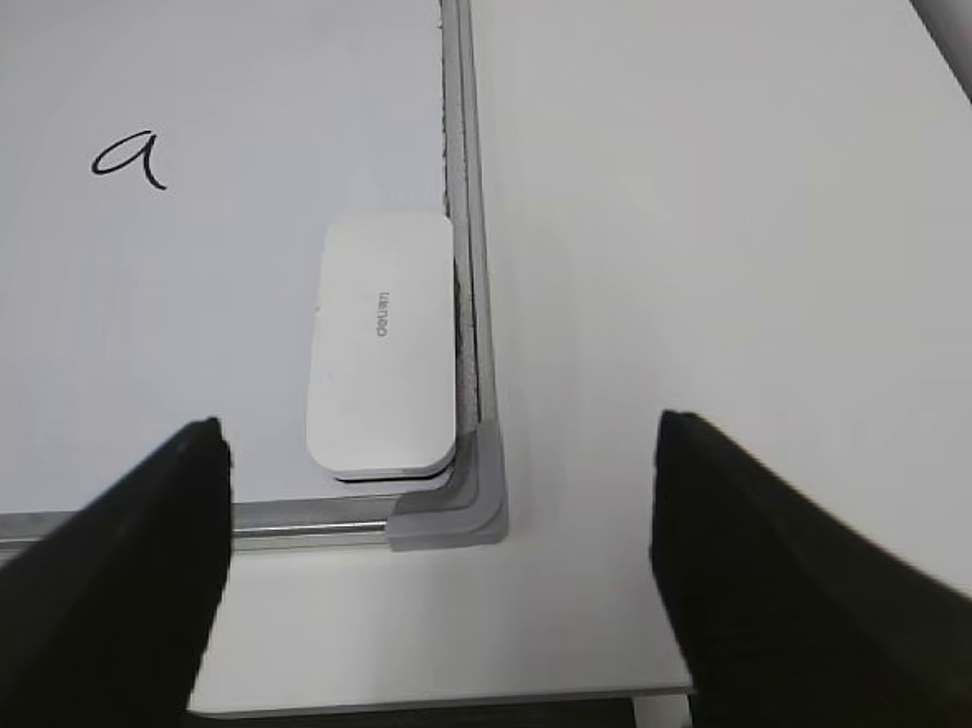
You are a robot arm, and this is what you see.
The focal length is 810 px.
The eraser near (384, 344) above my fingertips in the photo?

Yes.

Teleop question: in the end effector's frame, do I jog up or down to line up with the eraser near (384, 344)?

Shift down.

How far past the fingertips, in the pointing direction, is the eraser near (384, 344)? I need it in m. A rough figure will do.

Approx. 0.21 metres.

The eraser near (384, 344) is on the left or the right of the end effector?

Confirmed: left.

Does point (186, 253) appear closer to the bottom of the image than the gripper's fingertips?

No.

